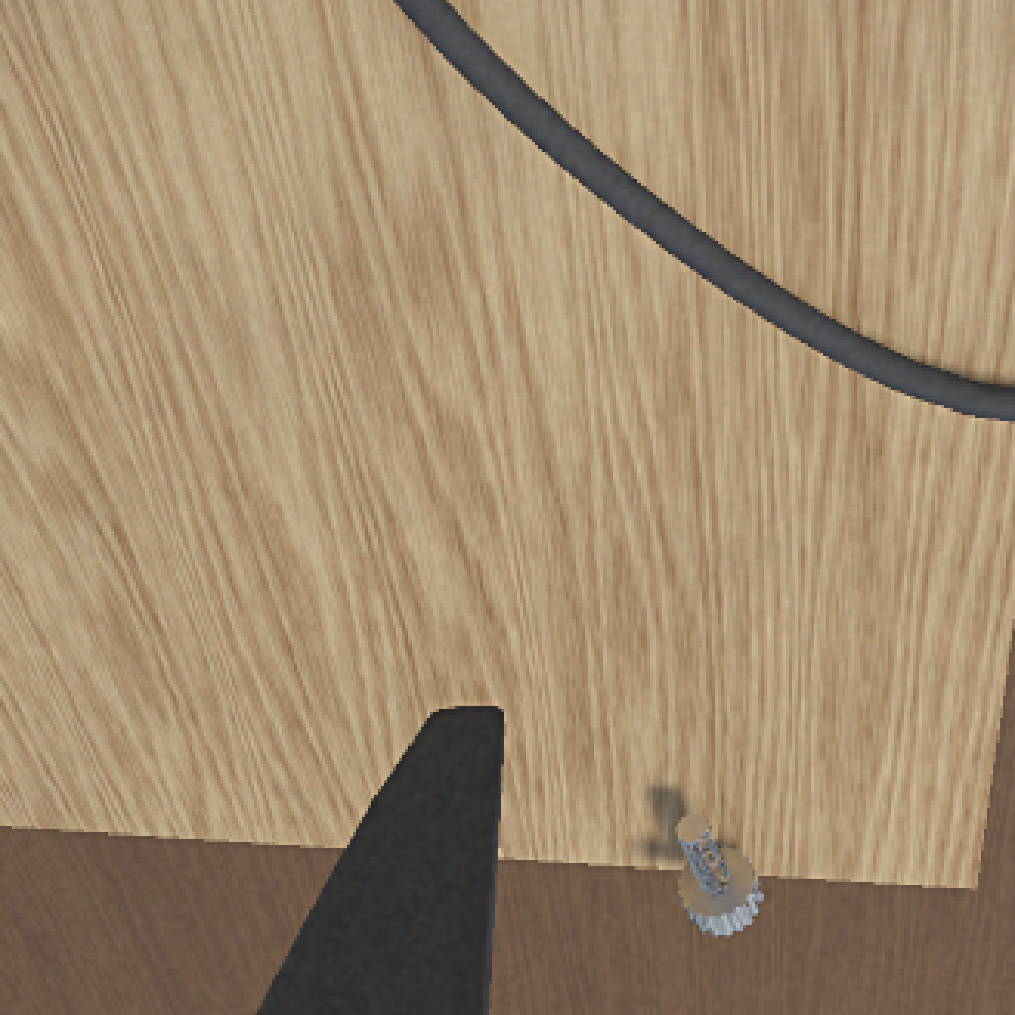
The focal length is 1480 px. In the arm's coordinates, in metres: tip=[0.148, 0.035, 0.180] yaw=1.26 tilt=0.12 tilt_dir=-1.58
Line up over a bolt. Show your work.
Bolt: at (716, 880)
Going straight down, the gripper lands at: (879, 59)
Offset right in the image: about -0.014 m
Offset up in the image: about -0.209 m
Image right, in the arm's axes = (cos(yaw), sin(yaw)) = (cos(1.26), sin(1.26)) = (0.306, 0.952)
Image up, in the arm's axes = (-sin(yaw), cos(yaw)) = (-0.952, 0.306)
Move = offset right * image right + offset up * image up = -0.014 * (0.306, 0.952) + (-0.209) * (-0.952, 0.306) = (0.195, -0.077) m
Goal = tip + move = (0.148, 0.035) + (0.195, -0.077) = (0.343, -0.042) m
Length of the move = sqrt(0.195^2 + (-0.077)^2) = 0.210 m
Lined up before moving (within 0.02 m)? 0.210 >= 0.02, so no
